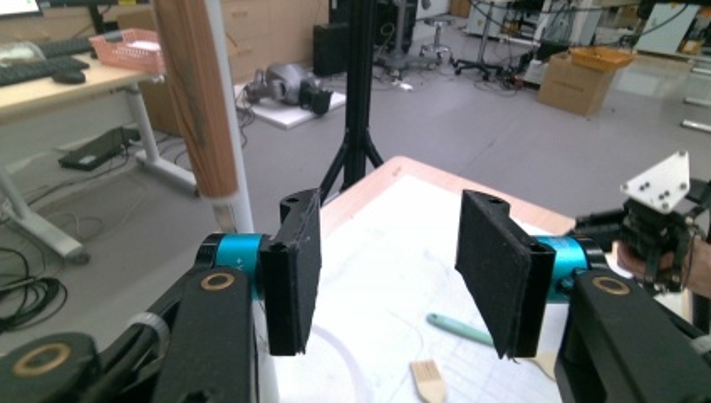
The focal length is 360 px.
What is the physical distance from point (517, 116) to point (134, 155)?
2.561 metres

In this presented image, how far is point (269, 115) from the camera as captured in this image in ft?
8.030

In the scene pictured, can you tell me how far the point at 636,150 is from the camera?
92.52 inches

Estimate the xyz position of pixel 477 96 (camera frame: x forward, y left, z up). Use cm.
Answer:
(303.0, -102.4, 86.3)

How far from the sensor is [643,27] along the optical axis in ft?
13.131

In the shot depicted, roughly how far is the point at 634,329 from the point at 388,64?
11.944 feet

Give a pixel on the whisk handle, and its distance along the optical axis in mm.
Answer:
(458, 328), 477 mm

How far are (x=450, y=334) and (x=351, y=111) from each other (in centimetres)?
121.9

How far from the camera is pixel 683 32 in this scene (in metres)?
3.847

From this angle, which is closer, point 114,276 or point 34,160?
point 114,276

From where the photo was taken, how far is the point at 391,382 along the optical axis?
42.1cm

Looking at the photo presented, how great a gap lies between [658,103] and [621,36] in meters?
1.088

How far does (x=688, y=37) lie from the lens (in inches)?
153.22

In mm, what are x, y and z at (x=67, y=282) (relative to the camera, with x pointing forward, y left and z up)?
(1288, 1027, -298)

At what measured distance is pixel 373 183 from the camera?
0.781 m

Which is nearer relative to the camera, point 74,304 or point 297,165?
point 74,304

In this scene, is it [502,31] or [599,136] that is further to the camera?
[502,31]

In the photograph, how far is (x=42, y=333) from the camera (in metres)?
1.126
